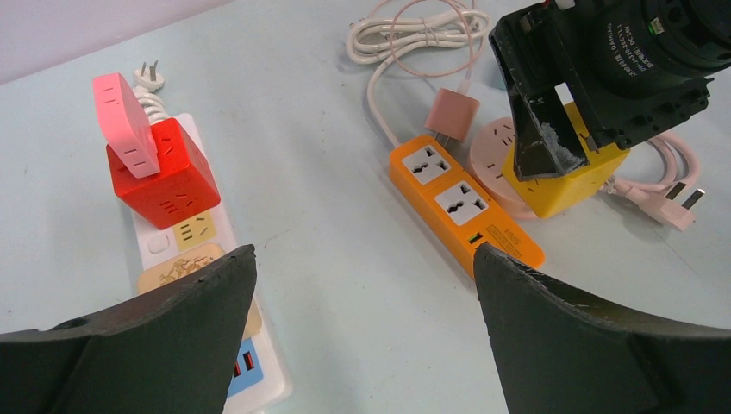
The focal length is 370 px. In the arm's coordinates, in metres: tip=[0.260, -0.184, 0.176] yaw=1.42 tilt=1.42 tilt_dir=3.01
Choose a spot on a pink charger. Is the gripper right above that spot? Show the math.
Pink charger: at (452, 112)
Going straight down, the gripper lands at: (381, 342)
Gap right in the image ≈ 0.076 m
Gap up in the image ≈ 0.208 m
Image right, in the arm's axes = (cos(yaw), sin(yaw)) = (cos(1.42), sin(1.42)) = (0.150, 0.989)
Image up, in the arm's axes = (-sin(yaw), cos(yaw)) = (-0.989, 0.150)
Move = gap right × image right + gap up × image up = 0.076 × (0.150, 0.989) + 0.208 × (-0.989, 0.150) = (-0.194, 0.106) m
Target = tip + move = (0.260, -0.184) + (-0.194, 0.106) = (0.066, -0.078) m
Distance to move = √((-0.194)² + 0.106²) = 0.221 m
Lined up (within 0.02 m)? 0.221 ≥ 0.02, so no
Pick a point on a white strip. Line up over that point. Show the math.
White strip: at (194, 233)
Going straight down, the gripper lands at: (381, 342)
Gap right in the image ≈ -0.158 m
Gap up in the image ≈ 0.085 m
Image right, in the arm's axes = (cos(yaw), sin(yaw)) = (cos(1.42), sin(1.42)) = (0.150, 0.989)
Image up, in the arm's axes = (-sin(yaw), cos(yaw)) = (-0.989, 0.150)
Move = gap right × image right + gap up × image up = -0.158 × (0.150, 0.989) + 0.085 × (-0.989, 0.150) = (-0.108, -0.144) m
Target = tip + move = (0.260, -0.184) + (-0.108, -0.144) = (0.152, -0.328) m
Distance to move = √((-0.108)² + (-0.144)²) = 0.180 m
Lined up before moving (within 0.02 m)? 0.180 ≥ 0.02, so no
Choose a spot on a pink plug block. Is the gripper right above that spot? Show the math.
Pink plug block: at (125, 121)
Going straight down, the gripper lands at: (381, 342)
Gap right in the image ≈ -0.155 m
Gap up in the image ≈ 0.108 m
Image right, in the arm's axes = (cos(yaw), sin(yaw)) = (cos(1.42), sin(1.42)) = (0.150, 0.989)
Image up, in the arm's axes = (-sin(yaw), cos(yaw)) = (-0.989, 0.150)
Move = gap right × image right + gap up × image up = -0.155 × (0.150, 0.989) + 0.108 × (-0.989, 0.150) = (-0.130, -0.137) m
Target = tip + move = (0.260, -0.184) + (-0.130, -0.137) = (0.130, -0.321) m
Distance to move = √((-0.130)² + (-0.137)²) = 0.189 m
Lined up (within 0.02 m)? 0.189 ≥ 0.02, so no
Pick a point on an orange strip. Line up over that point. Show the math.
Orange strip: at (461, 203)
Going straight down, the gripper lands at: (381, 342)
Gap right in the image ≈ 0.072 m
Gap up in the image ≈ 0.107 m
Image right, in the arm's axes = (cos(yaw), sin(yaw)) = (cos(1.42), sin(1.42)) = (0.150, 0.989)
Image up, in the arm's axes = (-sin(yaw), cos(yaw)) = (-0.989, 0.150)
Move = gap right × image right + gap up × image up = 0.072 × (0.150, 0.989) + 0.107 × (-0.989, 0.150) = (-0.095, 0.087) m
Target = tip + move = (0.260, -0.184) + (-0.095, 0.087) = (0.165, -0.097) m
Distance to move = √((-0.095)² + 0.087²) = 0.129 m
Lined up before moving (within 0.02 m)? 0.129 ≥ 0.02, so no
